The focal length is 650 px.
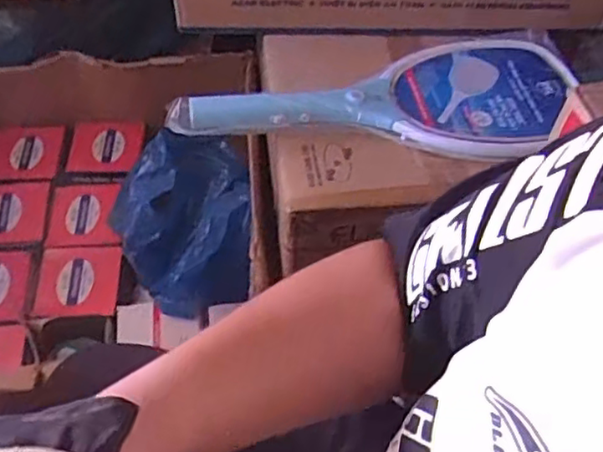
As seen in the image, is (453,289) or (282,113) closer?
(453,289)

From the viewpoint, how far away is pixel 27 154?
111.7cm

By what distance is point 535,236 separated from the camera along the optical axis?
12.14 inches

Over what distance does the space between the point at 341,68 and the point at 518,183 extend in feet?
2.163

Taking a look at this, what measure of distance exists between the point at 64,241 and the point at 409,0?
2.074ft

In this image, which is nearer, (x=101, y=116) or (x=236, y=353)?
(x=236, y=353)

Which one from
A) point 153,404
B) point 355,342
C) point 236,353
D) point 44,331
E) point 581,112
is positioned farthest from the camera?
point 44,331

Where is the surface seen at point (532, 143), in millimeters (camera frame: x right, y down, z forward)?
(281, -101, 791)

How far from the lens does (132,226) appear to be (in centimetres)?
93.4

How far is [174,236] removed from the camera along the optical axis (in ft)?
3.139

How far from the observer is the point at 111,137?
3.746ft

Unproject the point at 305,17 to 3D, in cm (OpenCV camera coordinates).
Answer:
(0.6, -27.9, 87.4)

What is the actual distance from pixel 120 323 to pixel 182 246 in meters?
0.149

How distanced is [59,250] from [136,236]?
0.168 m

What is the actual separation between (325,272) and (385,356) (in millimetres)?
65

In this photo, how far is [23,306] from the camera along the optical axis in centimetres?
95.7

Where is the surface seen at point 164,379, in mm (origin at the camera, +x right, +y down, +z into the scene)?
(-67, 75, 322)

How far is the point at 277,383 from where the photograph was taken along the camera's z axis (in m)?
0.350

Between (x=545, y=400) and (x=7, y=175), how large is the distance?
1.024 metres

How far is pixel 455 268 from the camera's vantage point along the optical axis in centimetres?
36.1

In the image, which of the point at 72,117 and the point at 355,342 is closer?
the point at 355,342

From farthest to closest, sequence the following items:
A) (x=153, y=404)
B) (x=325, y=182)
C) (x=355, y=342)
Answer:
(x=325, y=182), (x=355, y=342), (x=153, y=404)

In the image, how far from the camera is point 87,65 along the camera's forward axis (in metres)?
1.009
